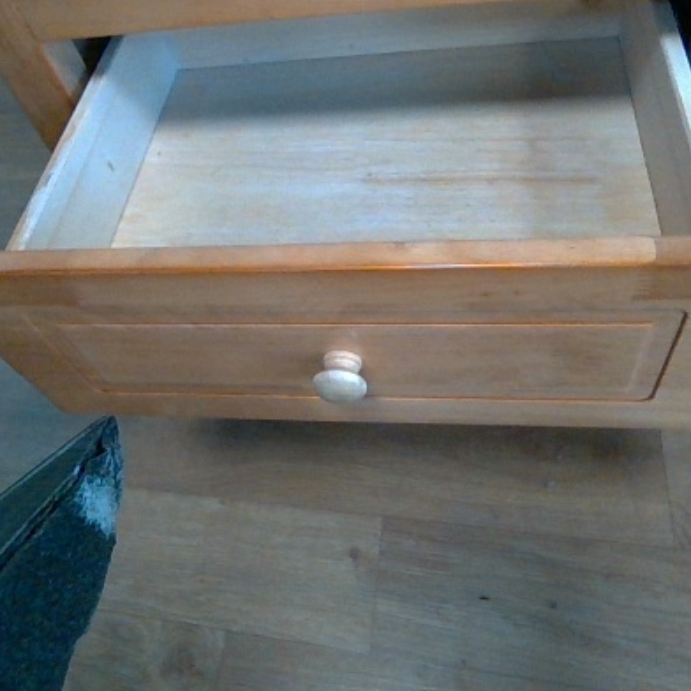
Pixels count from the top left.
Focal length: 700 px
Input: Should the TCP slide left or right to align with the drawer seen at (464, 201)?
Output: right
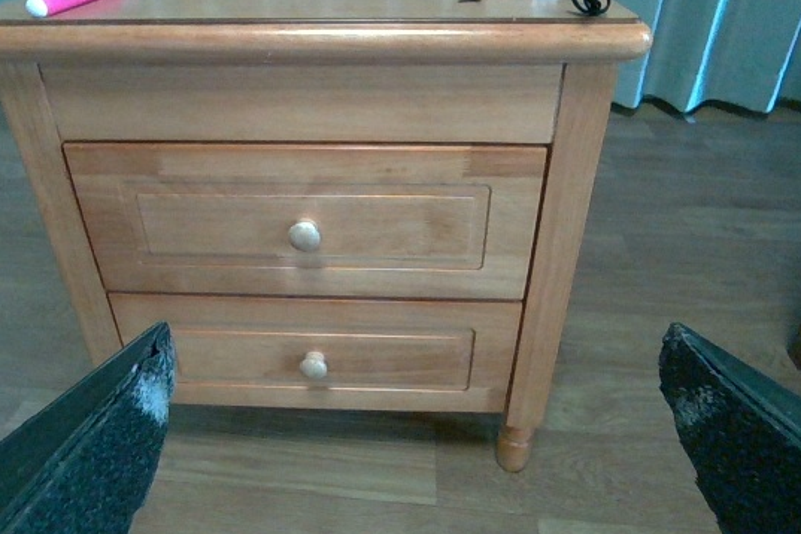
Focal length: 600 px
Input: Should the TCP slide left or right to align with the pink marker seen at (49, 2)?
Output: left
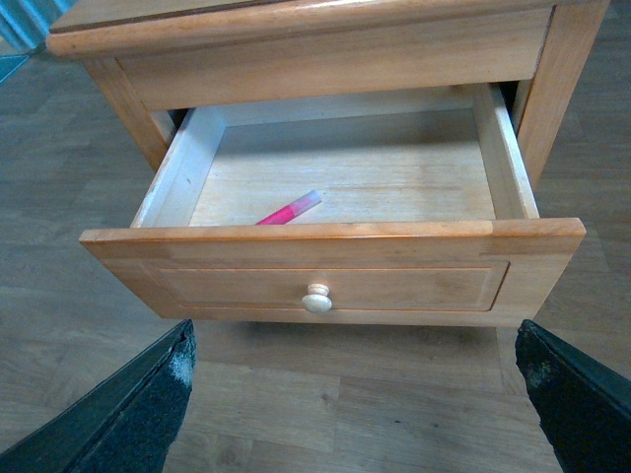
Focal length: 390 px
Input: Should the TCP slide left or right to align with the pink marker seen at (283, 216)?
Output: left
